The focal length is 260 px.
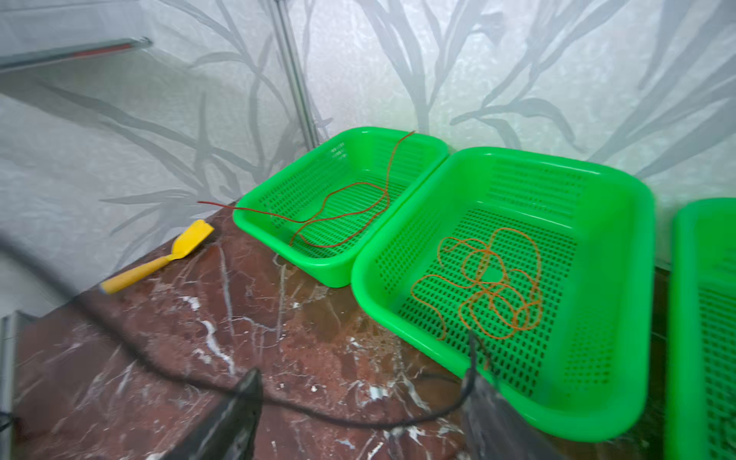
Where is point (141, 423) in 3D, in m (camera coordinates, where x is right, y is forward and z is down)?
(-0.268, 0.320, 0.221)

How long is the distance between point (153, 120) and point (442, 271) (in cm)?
64.1

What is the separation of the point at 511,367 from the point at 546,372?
36 mm

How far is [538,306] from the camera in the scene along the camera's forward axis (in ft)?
1.123

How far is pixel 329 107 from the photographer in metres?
0.710

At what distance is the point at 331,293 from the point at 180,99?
0.522 metres

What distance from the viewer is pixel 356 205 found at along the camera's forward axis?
0.559 meters

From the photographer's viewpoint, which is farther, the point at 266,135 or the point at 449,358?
the point at 266,135

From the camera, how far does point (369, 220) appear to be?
1.695 feet

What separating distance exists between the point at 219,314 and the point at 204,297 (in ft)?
0.179

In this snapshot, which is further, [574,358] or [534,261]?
[534,261]

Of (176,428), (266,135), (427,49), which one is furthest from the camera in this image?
(266,135)

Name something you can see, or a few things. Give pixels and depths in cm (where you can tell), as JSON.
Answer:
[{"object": "red-brown wire", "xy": [358, 184]}, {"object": "orange wire", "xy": [497, 297]}, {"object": "veined marble bench", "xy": [238, 318], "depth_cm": 40.7}]

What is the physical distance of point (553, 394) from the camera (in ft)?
0.892

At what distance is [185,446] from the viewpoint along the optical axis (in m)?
0.062

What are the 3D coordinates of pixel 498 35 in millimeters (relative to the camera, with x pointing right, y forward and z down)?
(208, 385, -273)

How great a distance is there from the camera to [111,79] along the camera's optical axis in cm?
48.1

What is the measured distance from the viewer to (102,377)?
370 mm
